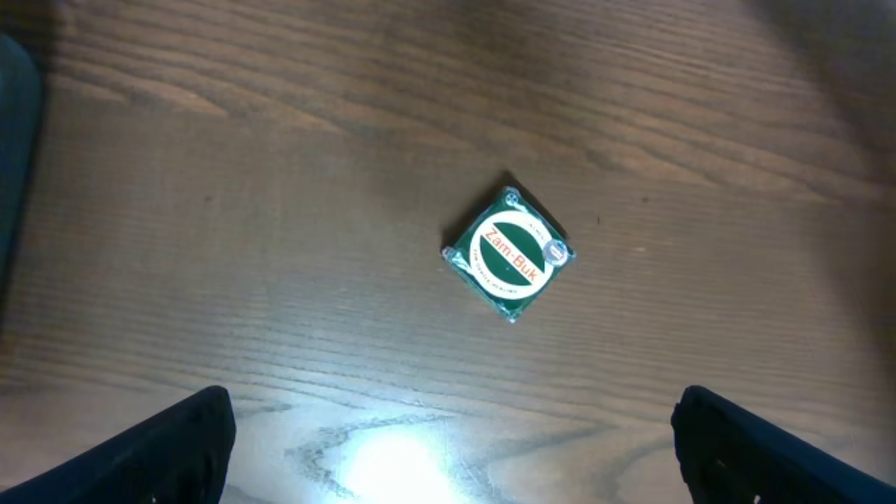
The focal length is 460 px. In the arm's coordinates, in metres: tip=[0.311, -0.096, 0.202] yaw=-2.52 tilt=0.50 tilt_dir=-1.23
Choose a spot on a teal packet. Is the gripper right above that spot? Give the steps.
Teal packet: pixel (511, 252)
Where the gripper would land: (403, 309)
Gap right in the picture ~ 0.067 m
Gap up in the picture ~ 0.038 m
Picture right, in the arm's axes = (cos(yaw), sin(yaw)) = (cos(-2.52), sin(-2.52)) = (-0.813, -0.582)
Picture up, in the arm's axes = (-sin(yaw), cos(yaw)) = (0.582, -0.813)
Move = gap right * picture right + gap up * picture up = 0.067 * (-0.813, -0.582) + 0.038 * (0.582, -0.813) = (-0.032, -0.070) m
Goal = tip + move = (0.311, -0.096) + (-0.032, -0.070) = (0.279, -0.166) m
Distance to move = sqrt((-0.032)**2 + (-0.070)**2) = 0.077 m
Lined up (within 0.02 m)? 0.077 >= 0.02, so no
